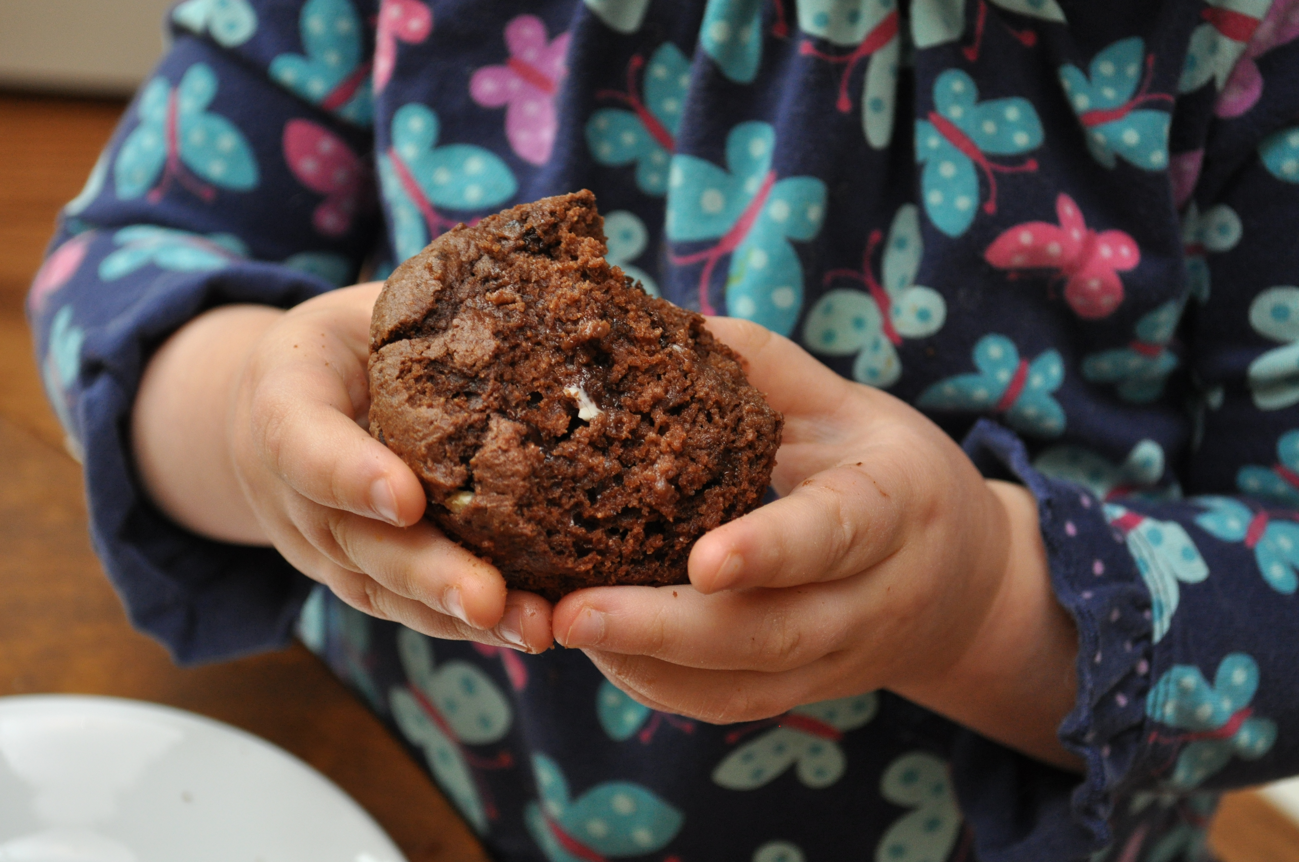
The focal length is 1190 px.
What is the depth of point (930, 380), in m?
0.279
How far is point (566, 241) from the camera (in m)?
0.198
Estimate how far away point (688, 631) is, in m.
0.179
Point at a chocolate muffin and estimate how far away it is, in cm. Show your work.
Pixel: (561, 405)
Endpoints: (402, 265), (713, 526)
Apparent span = sqrt((713 - 402)^2 + (526 - 265)^2) = 406 px
True span: about 6.6 cm
Distance from the camera = focal length * true span / apparent span = 1190 * 6.6 / 406 = 19.3 cm
